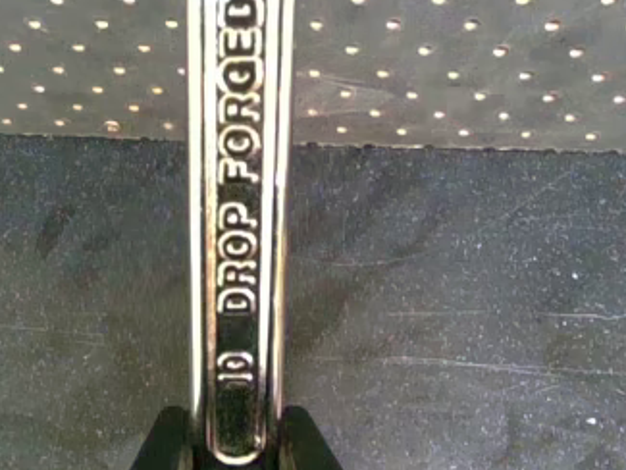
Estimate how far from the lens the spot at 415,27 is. 22.2 centimetres
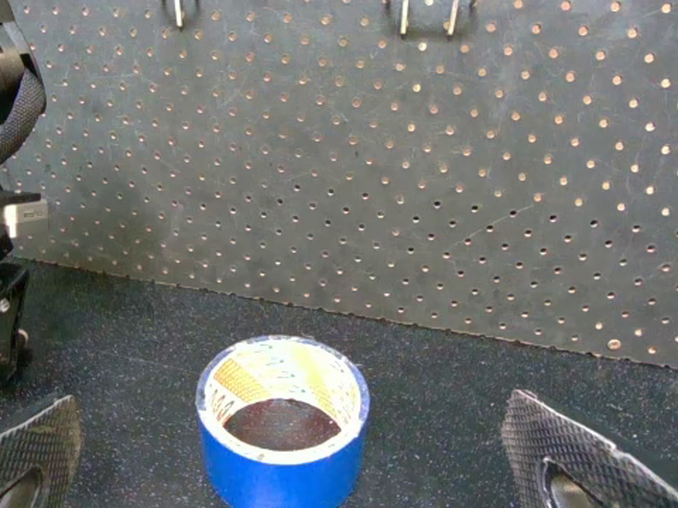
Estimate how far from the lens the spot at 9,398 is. 27.9 centimetres
